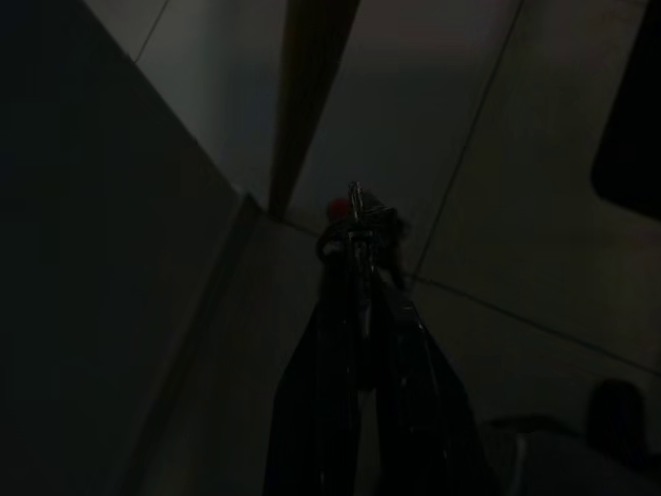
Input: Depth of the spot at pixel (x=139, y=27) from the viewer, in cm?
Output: 76.1 centimeters
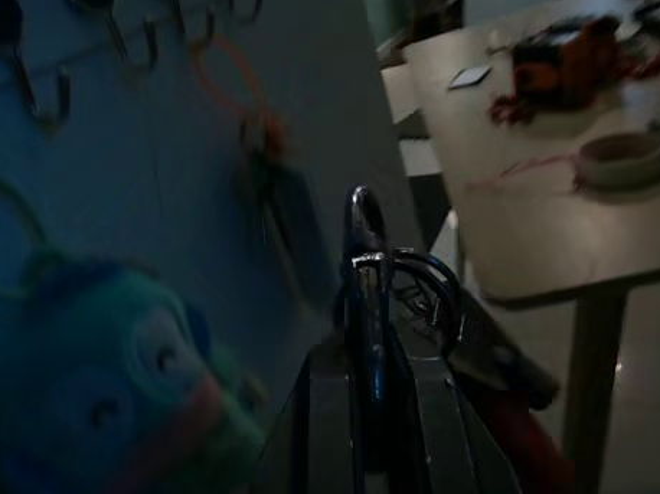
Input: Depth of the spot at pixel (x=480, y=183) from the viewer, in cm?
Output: 72.6 centimeters
